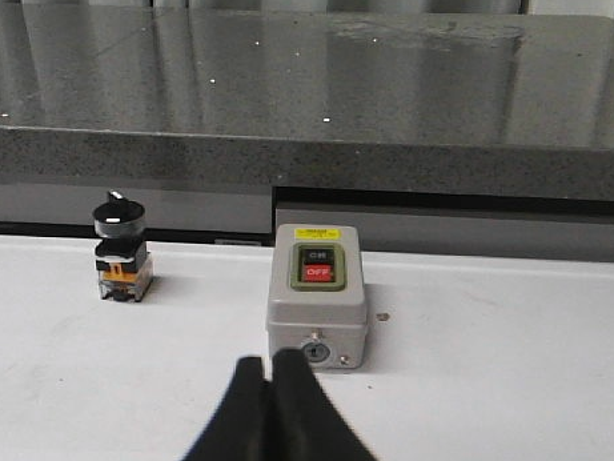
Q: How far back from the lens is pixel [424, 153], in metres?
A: ~0.489 metres
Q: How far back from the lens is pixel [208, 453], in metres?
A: ~0.080 metres
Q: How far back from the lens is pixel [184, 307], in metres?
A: ~0.456 metres
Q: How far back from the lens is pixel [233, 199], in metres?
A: ~0.531 metres
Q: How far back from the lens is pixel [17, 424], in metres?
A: ~0.349 metres
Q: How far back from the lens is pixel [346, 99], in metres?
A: ~0.598 metres
